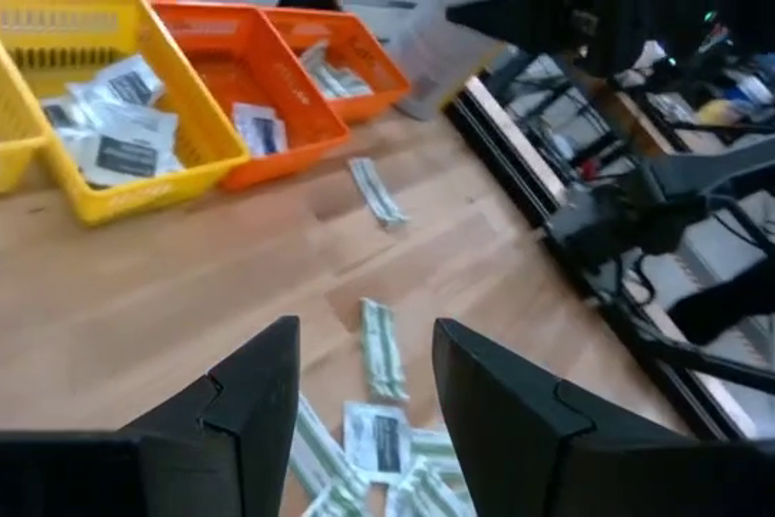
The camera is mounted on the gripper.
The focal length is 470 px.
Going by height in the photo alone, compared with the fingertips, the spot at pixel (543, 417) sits lower.
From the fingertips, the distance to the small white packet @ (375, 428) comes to 24.2 cm.
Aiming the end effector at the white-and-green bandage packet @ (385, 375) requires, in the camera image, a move down.
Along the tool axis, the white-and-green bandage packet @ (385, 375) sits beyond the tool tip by 21.1 cm.
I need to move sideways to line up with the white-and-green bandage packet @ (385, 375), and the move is 3.7 cm to the right.
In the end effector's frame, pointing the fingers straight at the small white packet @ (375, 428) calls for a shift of 2.6 cm to the right and 16.7 cm down.
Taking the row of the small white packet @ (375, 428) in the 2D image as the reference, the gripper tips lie above it.
